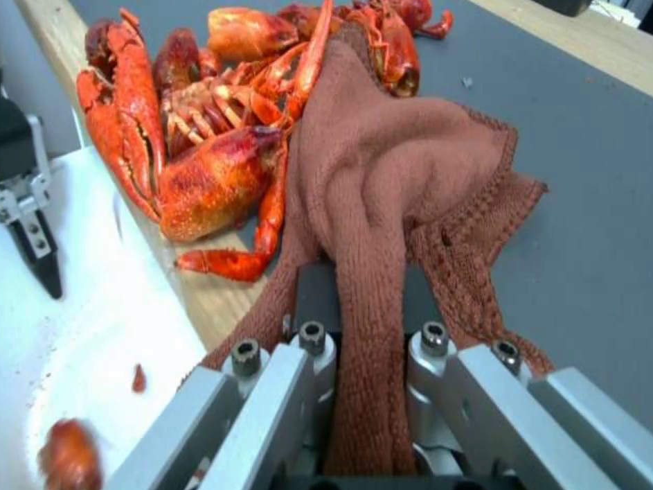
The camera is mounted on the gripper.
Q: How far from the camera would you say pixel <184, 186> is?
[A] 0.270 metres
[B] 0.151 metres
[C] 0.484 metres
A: B
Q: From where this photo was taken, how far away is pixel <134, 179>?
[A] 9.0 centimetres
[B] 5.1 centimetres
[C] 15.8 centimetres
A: C
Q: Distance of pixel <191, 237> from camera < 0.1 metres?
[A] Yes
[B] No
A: B
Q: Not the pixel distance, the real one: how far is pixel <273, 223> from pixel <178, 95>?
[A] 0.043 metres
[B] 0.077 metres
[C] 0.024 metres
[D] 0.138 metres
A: B
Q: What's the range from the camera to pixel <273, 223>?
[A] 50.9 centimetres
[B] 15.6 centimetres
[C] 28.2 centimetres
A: B
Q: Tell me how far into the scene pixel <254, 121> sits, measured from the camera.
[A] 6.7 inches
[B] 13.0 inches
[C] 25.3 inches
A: A
